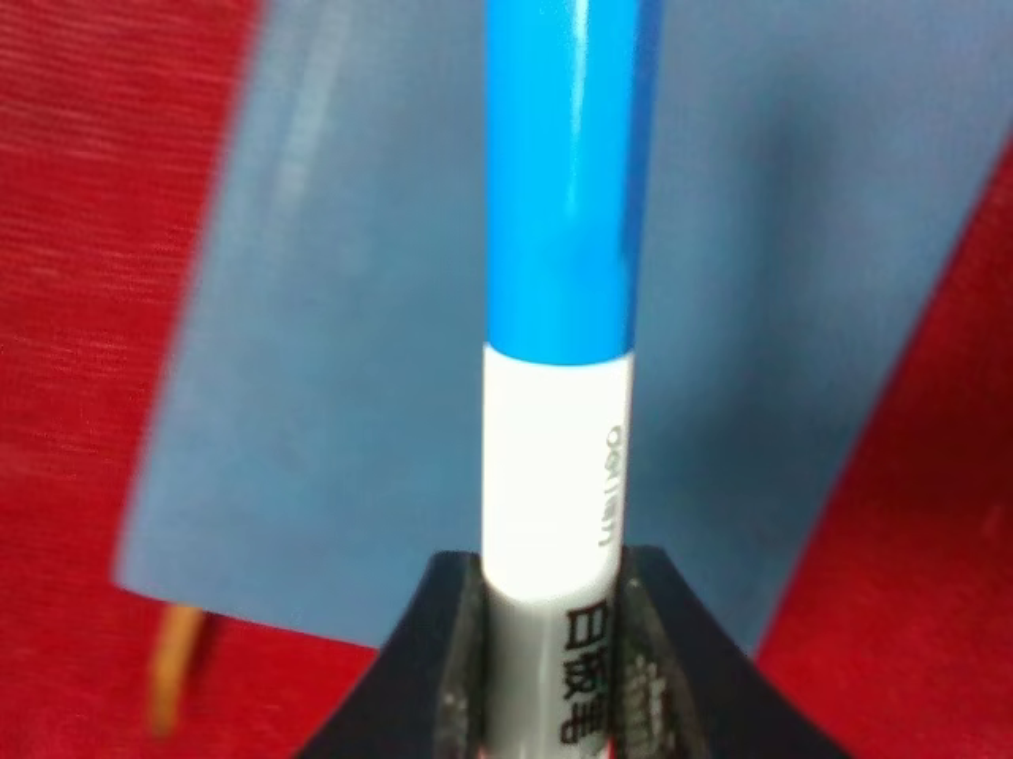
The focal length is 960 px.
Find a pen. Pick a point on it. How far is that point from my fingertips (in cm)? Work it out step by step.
Where the fingertips would meet: at (529, 620), depth ≈ 12.0 cm
Pen: at (572, 62), depth ≈ 8.3 cm
Forward = object depth - fingertip depth = 8.3 - 12.0 = -3.7 cm
Right of the fingertips ≈ 0.3 cm
Down from the fingertips ≈ -5.7 cm
Distance = √(forward² + right² + down²) = √((-3.7)² + 0.3² + (-5.7)²) = 6.8 cm
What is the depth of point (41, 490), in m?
0.234
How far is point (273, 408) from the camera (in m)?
0.216
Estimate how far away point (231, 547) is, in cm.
22.5
